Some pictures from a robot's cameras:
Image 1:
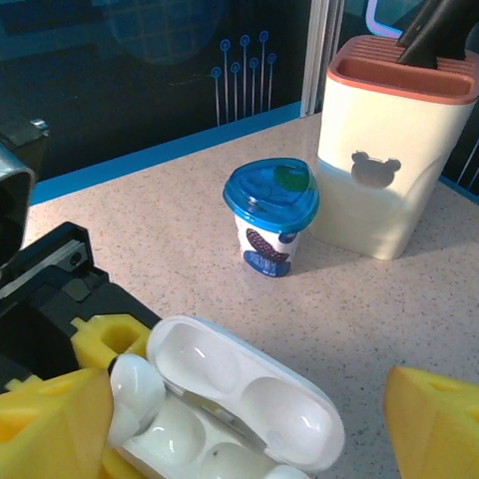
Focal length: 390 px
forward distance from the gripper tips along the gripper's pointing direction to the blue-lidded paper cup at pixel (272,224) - 10.7 inches
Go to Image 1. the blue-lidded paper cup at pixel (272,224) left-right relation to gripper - Right
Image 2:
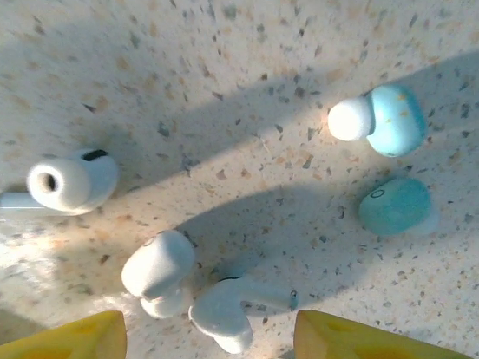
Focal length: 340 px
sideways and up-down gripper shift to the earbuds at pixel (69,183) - Left: 1.2 inches and up: 1.7 inches
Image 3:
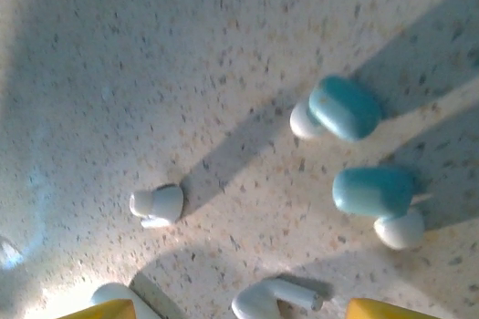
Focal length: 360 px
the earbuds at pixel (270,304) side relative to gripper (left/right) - Right
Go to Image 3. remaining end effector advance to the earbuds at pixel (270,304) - 1.0 inches
